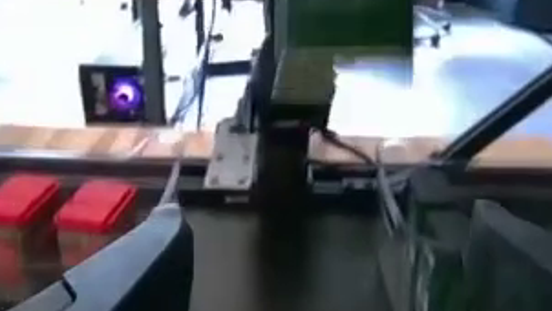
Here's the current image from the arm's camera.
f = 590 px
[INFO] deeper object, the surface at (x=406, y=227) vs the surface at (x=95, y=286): the surface at (x=406, y=227)
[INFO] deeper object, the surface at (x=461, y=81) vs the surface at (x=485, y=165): the surface at (x=461, y=81)
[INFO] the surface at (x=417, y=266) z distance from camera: 0.46 metres
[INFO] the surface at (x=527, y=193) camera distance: 0.60 metres
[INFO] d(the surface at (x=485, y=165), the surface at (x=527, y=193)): 0.05 metres
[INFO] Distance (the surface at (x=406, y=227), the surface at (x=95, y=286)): 0.44 metres
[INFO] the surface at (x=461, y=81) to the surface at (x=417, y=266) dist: 2.91 metres
